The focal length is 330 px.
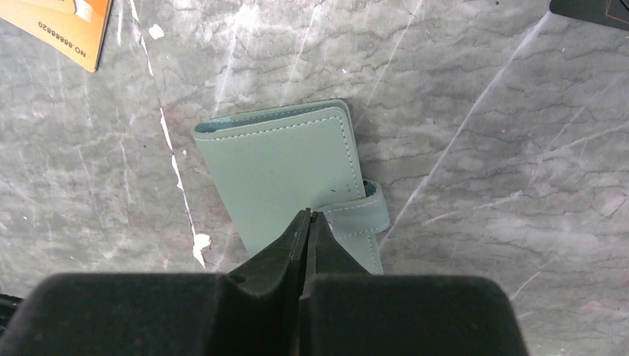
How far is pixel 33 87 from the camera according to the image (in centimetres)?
18.6

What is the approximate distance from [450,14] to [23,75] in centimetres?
21.8

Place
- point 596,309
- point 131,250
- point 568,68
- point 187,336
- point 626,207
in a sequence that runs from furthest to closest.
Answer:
point 131,250 > point 596,309 > point 626,207 > point 568,68 > point 187,336

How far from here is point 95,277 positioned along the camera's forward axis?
3.4cm

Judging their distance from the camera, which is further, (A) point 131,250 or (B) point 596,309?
(A) point 131,250

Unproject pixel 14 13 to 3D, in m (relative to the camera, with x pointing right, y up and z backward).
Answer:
(-0.145, 0.079, -0.162)

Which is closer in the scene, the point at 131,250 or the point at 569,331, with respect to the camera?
the point at 569,331

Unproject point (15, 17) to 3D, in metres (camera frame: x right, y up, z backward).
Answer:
(-0.145, 0.078, -0.164)

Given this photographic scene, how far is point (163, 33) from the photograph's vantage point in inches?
5.88

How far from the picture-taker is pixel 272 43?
5.47 inches

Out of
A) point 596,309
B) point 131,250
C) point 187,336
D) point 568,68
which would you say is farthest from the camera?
point 131,250

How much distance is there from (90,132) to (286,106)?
12.4 cm

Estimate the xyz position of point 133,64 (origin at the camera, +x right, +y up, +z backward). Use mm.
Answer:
(-88, 55, -162)

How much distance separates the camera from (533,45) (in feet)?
0.376

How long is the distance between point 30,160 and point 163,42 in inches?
5.70

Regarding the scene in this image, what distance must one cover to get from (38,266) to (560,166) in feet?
1.273

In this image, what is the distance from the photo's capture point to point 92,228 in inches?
9.58

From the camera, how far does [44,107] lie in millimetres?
192

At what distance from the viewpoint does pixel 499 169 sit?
14.1 centimetres

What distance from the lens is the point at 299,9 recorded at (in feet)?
0.424

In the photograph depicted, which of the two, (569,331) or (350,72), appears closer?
(350,72)

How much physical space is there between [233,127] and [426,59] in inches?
3.38

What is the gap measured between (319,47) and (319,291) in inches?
4.77
